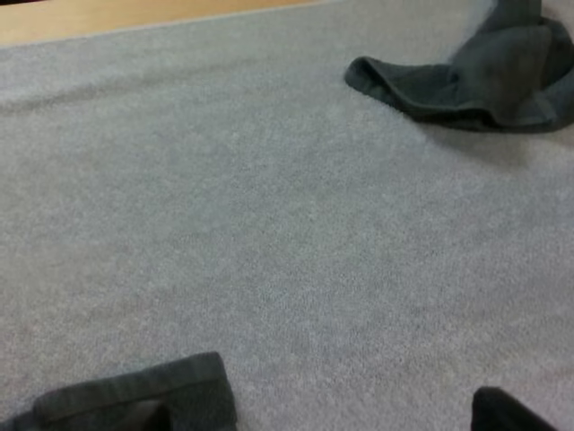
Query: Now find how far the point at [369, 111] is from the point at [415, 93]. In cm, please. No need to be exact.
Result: 4
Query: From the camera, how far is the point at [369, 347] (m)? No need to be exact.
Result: 0.34
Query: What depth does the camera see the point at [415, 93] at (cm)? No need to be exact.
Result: 40
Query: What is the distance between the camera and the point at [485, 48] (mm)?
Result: 408
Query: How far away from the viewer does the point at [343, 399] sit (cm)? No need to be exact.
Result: 32
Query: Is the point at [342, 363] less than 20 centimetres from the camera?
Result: Nope
